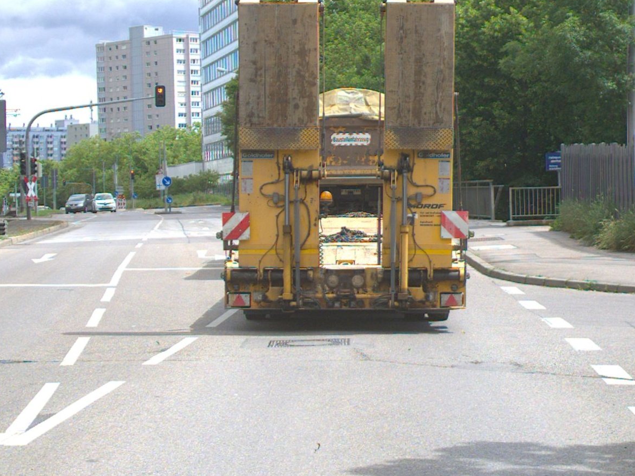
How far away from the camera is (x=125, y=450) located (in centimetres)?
1062

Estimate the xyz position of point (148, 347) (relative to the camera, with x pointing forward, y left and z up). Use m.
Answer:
(17.68, 1.59, -1.03)

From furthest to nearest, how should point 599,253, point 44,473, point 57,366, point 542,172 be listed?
point 542,172
point 599,253
point 57,366
point 44,473

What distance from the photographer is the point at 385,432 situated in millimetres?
11574

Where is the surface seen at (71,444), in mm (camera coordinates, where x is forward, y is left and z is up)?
(10831, 1425, -1189)

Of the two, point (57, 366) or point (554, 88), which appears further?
point (554, 88)

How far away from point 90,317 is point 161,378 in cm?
723

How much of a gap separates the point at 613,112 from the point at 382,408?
41.6 m

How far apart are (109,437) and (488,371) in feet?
16.9

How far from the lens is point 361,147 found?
30035mm

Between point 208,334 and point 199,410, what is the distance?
6649 mm

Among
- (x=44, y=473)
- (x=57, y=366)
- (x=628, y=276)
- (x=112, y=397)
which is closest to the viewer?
(x=44, y=473)

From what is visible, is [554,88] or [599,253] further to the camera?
[554,88]

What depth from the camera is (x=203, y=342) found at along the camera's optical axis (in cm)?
1834

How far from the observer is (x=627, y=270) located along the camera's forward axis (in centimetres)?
2907

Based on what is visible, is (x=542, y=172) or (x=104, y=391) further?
(x=542, y=172)

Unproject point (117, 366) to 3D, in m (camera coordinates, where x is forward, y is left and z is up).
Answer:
(15.75, 1.68, -1.07)

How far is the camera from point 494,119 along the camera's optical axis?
5922 centimetres

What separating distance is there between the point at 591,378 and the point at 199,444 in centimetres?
496

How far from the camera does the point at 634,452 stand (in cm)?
1092

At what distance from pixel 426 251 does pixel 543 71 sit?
36.3 meters

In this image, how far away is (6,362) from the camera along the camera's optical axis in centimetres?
1611

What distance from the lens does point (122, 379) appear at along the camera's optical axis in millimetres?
14663
